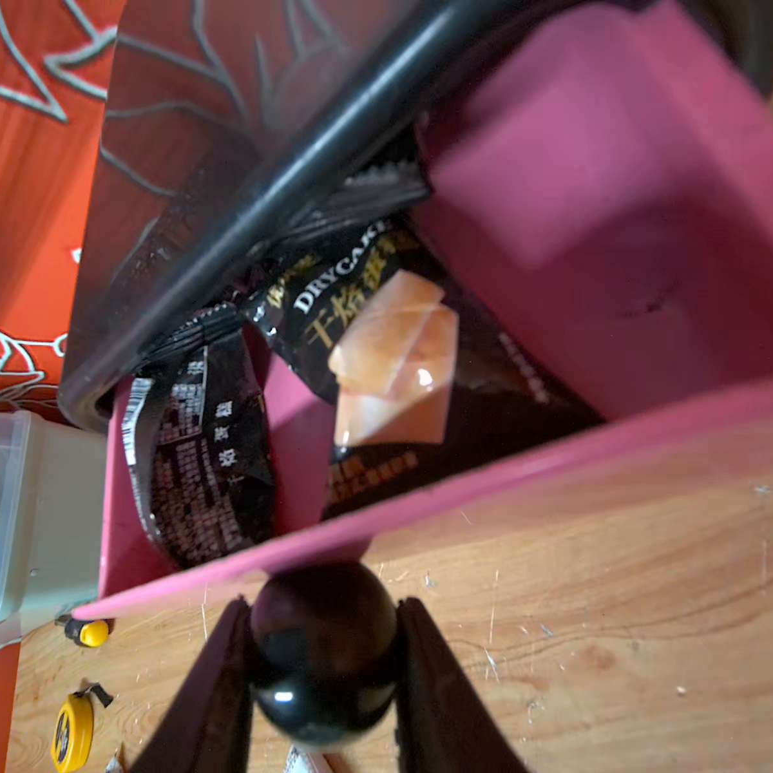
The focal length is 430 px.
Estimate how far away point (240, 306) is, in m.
0.123
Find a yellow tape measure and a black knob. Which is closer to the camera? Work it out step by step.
Yellow tape measure: pixel (73, 731), depth ≈ 45.1 cm
Black knob: pixel (326, 664), depth ≈ 7.0 cm
Comparison: 7.0 < 45.1
Answer: black knob
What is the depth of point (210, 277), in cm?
8.9
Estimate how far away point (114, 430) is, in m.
0.142
